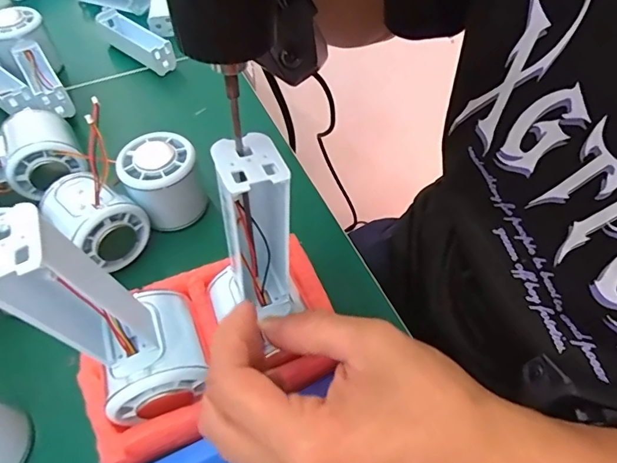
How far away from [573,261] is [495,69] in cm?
12.4

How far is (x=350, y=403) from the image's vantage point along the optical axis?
0.16 metres

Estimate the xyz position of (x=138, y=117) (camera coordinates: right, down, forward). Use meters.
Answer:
(-0.175, -0.117, 0.464)

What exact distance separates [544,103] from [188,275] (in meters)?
0.23

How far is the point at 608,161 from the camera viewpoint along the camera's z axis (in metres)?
0.23

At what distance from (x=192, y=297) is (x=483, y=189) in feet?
0.69

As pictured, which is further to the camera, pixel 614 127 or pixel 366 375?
pixel 614 127

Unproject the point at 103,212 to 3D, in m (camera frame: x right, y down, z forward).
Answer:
(-0.136, -0.013, 0.302)

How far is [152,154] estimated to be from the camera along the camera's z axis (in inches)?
13.31

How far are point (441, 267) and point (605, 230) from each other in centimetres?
14.6

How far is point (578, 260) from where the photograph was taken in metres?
0.26

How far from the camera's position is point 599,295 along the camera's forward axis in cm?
25.1

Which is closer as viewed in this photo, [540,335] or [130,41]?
[540,335]

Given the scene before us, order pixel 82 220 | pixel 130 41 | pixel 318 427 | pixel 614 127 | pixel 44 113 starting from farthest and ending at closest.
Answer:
pixel 130 41
pixel 44 113
pixel 82 220
pixel 614 127
pixel 318 427

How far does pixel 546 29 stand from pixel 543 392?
0.609 ft

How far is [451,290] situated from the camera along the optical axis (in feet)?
1.18

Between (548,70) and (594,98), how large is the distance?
0.03 m

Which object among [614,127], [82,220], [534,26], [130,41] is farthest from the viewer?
[130,41]

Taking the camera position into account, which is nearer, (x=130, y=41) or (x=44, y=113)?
(x=44, y=113)

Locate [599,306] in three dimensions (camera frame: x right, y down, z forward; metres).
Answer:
(0.162, 0.042, 0.252)

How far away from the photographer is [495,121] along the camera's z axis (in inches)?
11.48

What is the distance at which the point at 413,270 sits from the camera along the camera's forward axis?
16.38 inches

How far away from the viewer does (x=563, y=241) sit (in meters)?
0.27
